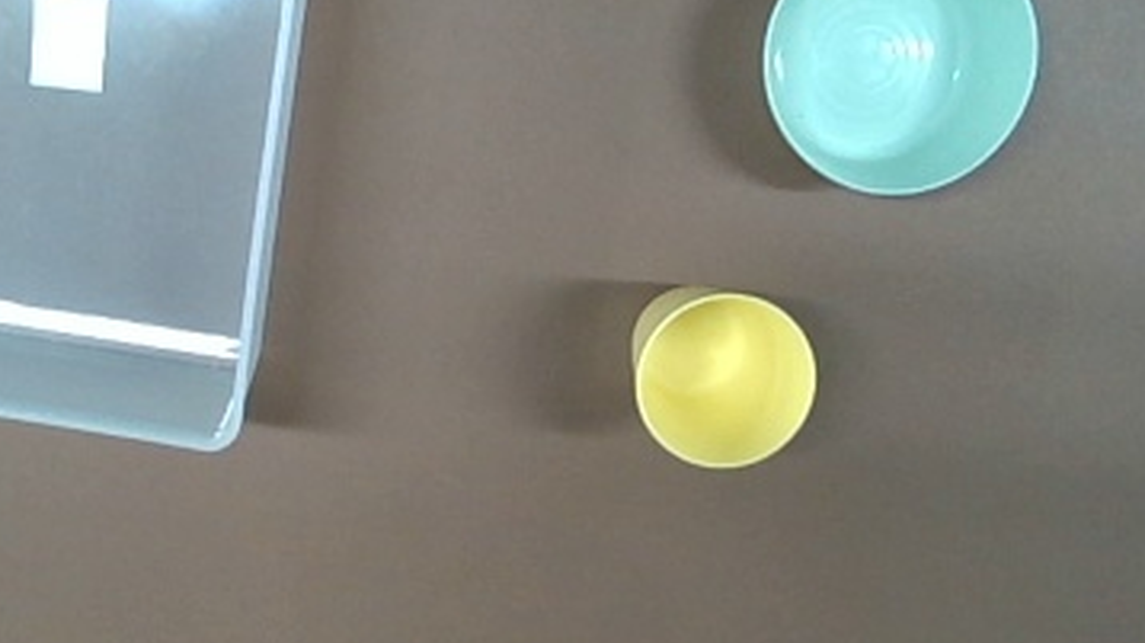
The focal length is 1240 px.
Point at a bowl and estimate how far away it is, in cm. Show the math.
Location: (903, 46)
Opposite edges: (765, 55), (1037, 55)
Size in the image = 1037 - 765 = 272 px
Real size: about 11.6 cm
Depth = focal length * real size / size in the image = 1240 * 11.6 / 272 = 52.9 cm
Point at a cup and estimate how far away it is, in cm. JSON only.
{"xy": [724, 366], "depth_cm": 60.3}
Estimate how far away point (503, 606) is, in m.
0.637
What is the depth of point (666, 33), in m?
0.585
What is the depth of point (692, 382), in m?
0.607
